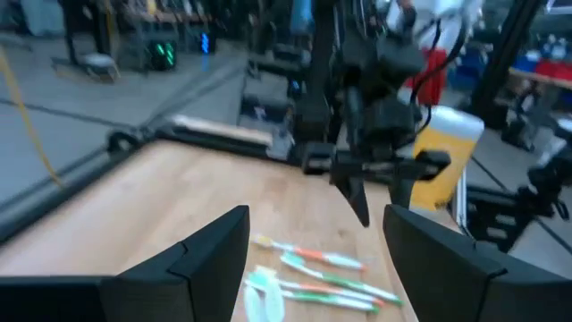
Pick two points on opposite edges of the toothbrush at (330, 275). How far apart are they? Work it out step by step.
Physical size ≈ 18.1 cm
Endpoints: (282, 256), (400, 304)
Size in the image = √((400 − 282)² + (304 − 256)²) = 127 px
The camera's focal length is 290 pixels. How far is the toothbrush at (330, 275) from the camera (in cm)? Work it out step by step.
Depth = focal length × physical size ÷ size in the image = 290 × 18.1 ÷ 127 = 41.3 cm
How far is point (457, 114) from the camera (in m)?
0.57
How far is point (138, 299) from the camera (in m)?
0.04
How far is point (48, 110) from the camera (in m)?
2.73
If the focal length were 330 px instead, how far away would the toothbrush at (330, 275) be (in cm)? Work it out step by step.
Depth = focal length × physical size ÷ size in the image = 330 × 18.1 ÷ 127 = 47.0 cm
